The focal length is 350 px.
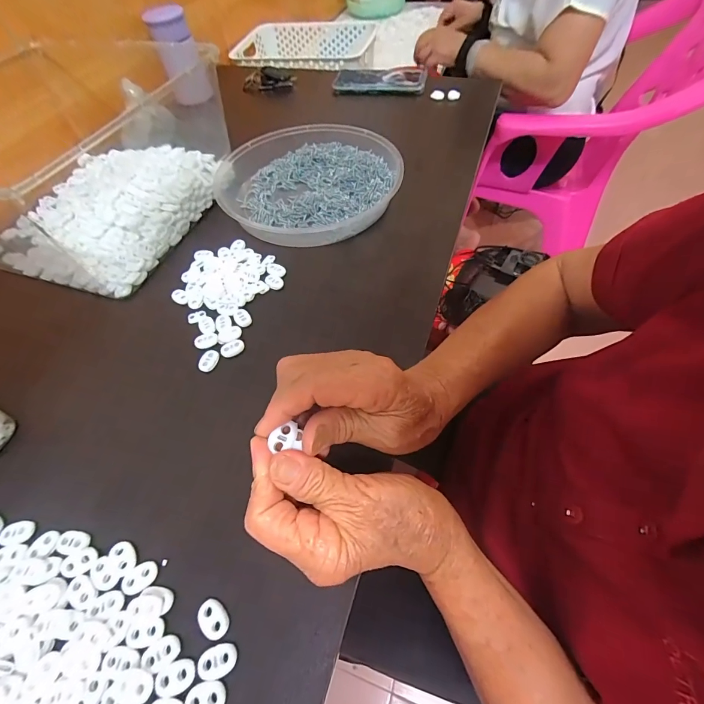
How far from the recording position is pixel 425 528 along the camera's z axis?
7.44 inches

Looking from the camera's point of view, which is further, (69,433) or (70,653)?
(69,433)

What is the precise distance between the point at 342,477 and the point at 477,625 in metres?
0.109

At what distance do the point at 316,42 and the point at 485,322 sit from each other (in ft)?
3.191

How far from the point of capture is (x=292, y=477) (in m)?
0.192

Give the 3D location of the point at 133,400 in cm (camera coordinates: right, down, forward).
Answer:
(-20.0, 4.5, 32.2)

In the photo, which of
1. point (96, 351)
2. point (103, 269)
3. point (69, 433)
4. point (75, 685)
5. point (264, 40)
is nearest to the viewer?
point (75, 685)

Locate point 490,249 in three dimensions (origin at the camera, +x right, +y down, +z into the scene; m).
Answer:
(0.322, -0.239, 0.820)

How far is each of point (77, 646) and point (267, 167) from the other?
533 mm

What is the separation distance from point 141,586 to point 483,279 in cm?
74.6

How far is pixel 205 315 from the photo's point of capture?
1.202 ft

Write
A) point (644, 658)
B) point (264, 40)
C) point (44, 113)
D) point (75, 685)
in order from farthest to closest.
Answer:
point (264, 40) → point (44, 113) → point (75, 685) → point (644, 658)

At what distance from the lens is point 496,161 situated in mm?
899

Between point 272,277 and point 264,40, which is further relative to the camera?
point 264,40

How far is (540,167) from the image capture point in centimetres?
89.7

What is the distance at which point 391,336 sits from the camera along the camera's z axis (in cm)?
35.2

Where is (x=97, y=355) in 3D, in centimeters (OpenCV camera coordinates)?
(-25.8, 0.4, 35.7)

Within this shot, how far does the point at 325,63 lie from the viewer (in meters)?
0.748

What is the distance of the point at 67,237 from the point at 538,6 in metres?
0.937

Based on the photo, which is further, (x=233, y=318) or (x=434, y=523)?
(x=233, y=318)

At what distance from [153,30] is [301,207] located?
0.461 m

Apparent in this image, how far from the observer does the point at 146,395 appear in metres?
0.324

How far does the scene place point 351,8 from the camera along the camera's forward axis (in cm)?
118.9
